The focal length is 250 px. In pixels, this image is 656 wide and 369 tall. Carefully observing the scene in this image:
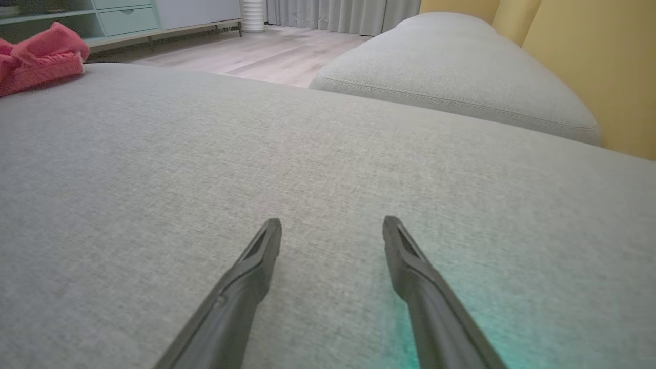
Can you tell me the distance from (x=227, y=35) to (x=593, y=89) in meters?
3.259

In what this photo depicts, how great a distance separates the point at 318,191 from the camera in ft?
0.454

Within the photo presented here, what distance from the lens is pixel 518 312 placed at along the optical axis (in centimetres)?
9.4

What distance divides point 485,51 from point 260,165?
0.767m

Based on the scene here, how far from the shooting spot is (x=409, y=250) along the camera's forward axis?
0.289ft

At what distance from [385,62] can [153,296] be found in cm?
56.5

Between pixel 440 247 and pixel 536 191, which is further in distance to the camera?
pixel 536 191

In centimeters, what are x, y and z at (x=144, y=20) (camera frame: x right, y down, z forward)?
(-135.8, -136.9, 178.8)

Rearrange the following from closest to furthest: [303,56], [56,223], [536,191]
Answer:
[56,223] → [536,191] → [303,56]

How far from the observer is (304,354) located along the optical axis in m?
0.081

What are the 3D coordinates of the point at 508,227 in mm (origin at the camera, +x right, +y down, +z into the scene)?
(91, 12, 126)

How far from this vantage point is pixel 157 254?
10.7 cm

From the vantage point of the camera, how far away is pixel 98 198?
131 millimetres

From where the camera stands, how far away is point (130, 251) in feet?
0.352

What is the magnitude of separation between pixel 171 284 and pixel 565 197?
8.51 inches

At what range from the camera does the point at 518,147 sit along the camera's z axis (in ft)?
0.657

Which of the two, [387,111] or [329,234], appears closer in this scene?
[329,234]

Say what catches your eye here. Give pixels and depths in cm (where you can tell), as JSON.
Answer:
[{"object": "yellow backrest", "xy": [589, 51], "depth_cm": 56.1}, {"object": "garment", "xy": [35, 56]}]
